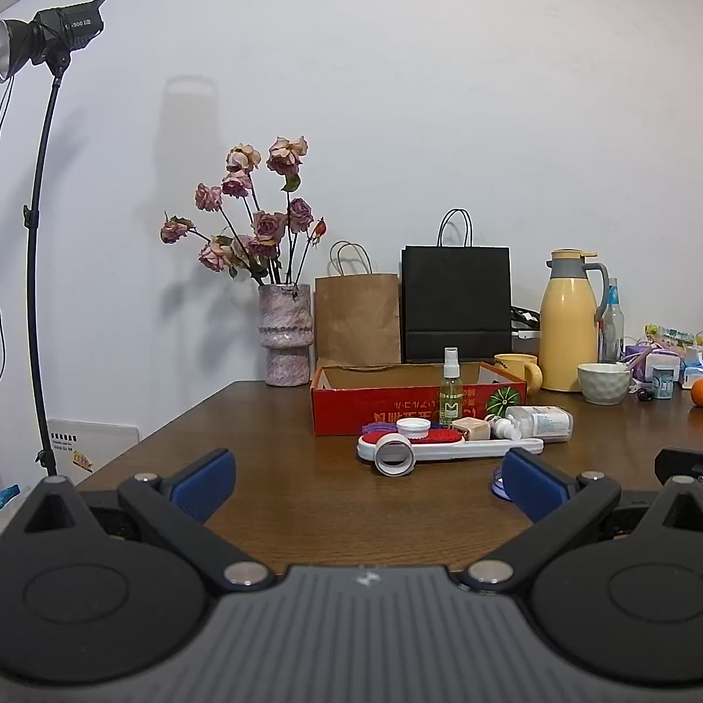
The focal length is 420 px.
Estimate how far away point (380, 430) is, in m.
0.57
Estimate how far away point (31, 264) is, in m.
0.72
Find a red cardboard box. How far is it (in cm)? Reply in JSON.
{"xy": [373, 412], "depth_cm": 60.4}
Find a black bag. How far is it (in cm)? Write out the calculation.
Pixel: (455, 303)
Opposite edges: (401, 286), (510, 285)
Size in pixels = √((510 - 401)² + (286 - 285)²) = 109 px
True size ≈ 25.9 cm
Distance = focal length × true size / size in pixels = 420 × 25.9 / 109 = 99.8 cm
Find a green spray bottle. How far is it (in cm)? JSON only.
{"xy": [451, 392], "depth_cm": 57.3}
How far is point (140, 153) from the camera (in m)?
1.02
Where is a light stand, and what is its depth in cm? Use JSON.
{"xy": [32, 256], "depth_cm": 71.6}
